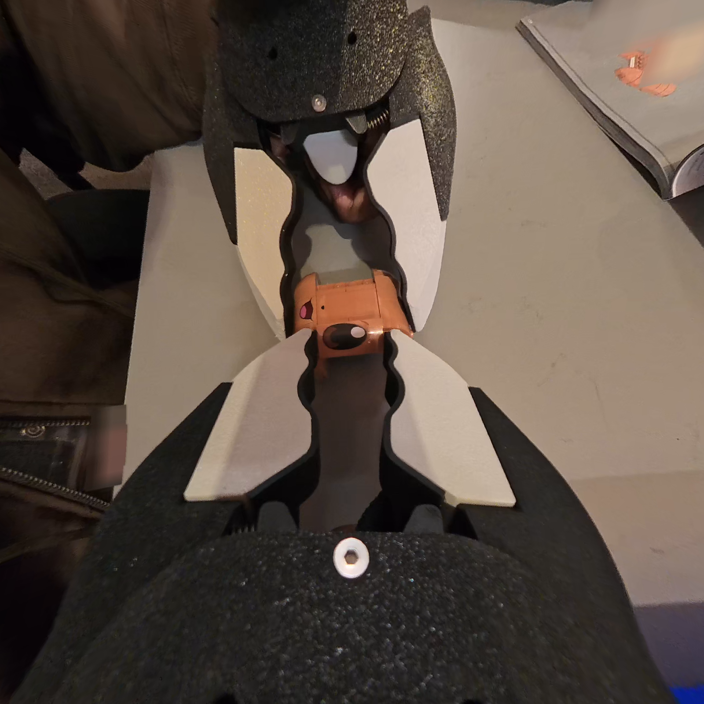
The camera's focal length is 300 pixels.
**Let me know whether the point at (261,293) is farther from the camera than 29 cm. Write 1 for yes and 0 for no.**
0

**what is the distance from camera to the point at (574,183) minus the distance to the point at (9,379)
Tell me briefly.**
About 5.7 cm further away.

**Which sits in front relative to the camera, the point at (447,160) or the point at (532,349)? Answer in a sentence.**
It's the point at (447,160).

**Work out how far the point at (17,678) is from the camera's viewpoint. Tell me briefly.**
15.1 cm, roughly.

